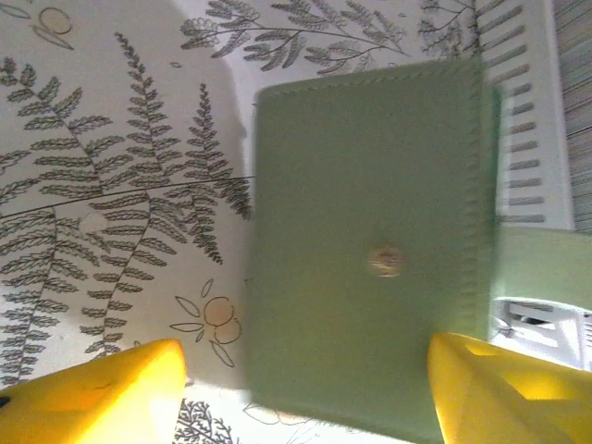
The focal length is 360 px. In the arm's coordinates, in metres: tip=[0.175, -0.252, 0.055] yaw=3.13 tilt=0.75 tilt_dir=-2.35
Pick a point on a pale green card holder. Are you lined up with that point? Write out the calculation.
Pale green card holder: at (375, 159)
Spot straight below the gripper: (263, 334)
Gap right in the image ≈ 0.018 m
Gap up in the image ≈ 0.052 m
Image right, in the arm's axes = (cos(yaw), sin(yaw)) = (cos(3.13), sin(3.13)) = (-1.000, 0.012)
Image up, in the arm's axes = (-sin(yaw), cos(yaw)) = (-0.012, -1.000)
Move = gap right × image right + gap up × image up = 0.018 × (-1.000, 0.012) + 0.052 × (-0.012, -1.000) = (-0.019, -0.052) m
Target = tip + move = (0.175, -0.252) + (-0.019, -0.052) = (0.156, -0.304) m
Distance to move = √((-0.019)² + (-0.052)²) = 0.055 m
Lined up (within 0.02 m)? 0.055 ≥ 0.02, so no
